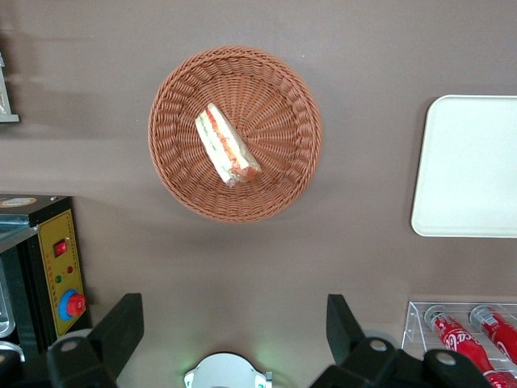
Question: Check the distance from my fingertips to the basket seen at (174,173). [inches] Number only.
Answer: 17.2

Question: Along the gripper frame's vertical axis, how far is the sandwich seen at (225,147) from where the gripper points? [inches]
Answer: up by 3.0

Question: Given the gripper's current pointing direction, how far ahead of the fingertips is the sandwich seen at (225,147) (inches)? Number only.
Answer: 13.4

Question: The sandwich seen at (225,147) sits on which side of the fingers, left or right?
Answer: left

